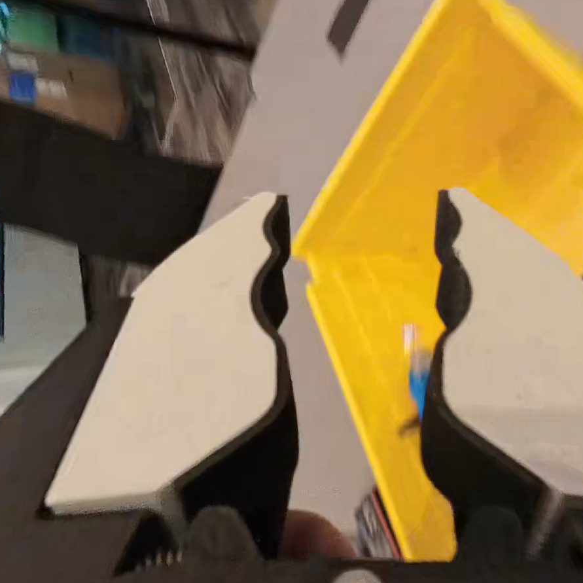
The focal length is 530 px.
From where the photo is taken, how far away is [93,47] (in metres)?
4.58

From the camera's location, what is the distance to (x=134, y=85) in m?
3.81

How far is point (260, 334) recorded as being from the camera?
86mm

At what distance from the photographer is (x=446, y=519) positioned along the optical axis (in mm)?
286

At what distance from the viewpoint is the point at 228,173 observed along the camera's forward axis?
0.78 meters

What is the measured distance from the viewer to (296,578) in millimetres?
54

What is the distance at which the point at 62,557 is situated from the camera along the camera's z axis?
63 mm

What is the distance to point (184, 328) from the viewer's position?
8.9cm

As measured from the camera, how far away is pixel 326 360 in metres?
0.55
